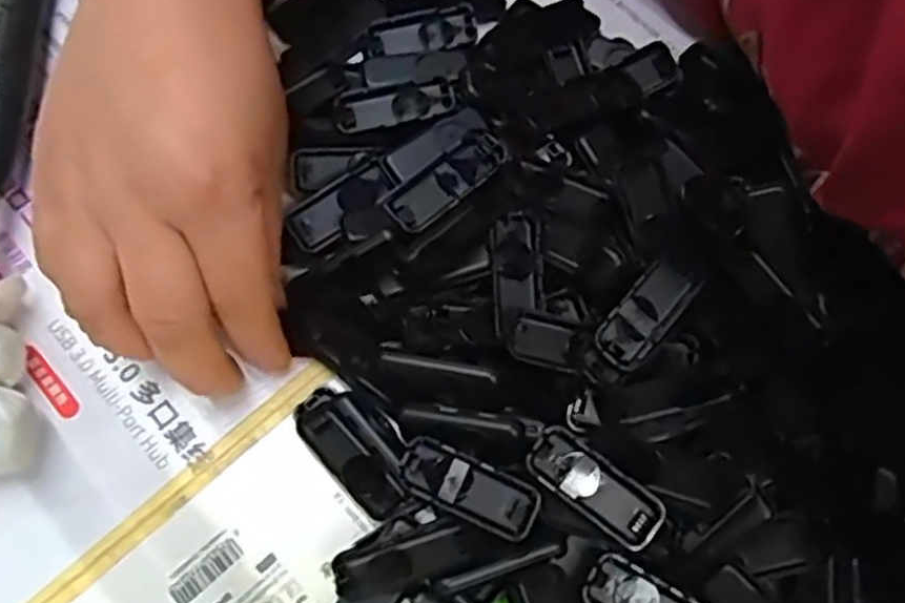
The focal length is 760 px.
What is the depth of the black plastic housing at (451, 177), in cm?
28.4
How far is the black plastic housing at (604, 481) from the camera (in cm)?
24.9
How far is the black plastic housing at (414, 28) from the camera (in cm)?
32.3
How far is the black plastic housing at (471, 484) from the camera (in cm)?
25.1
